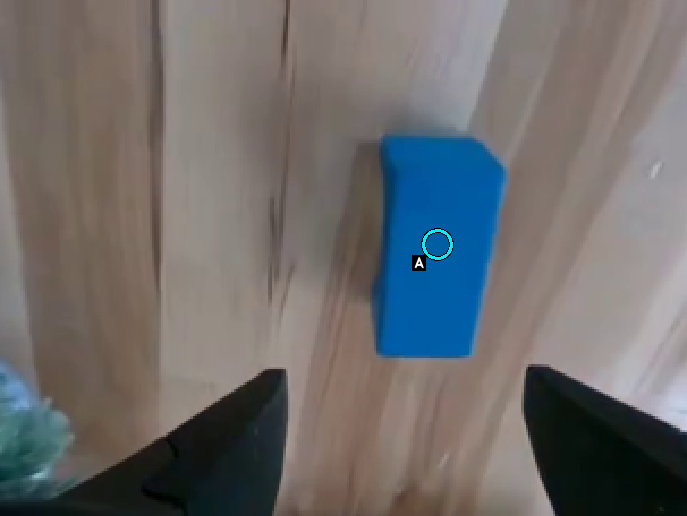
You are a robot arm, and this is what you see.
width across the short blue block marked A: 0.031 m
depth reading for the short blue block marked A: 0.147 m
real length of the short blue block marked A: 0.067 m
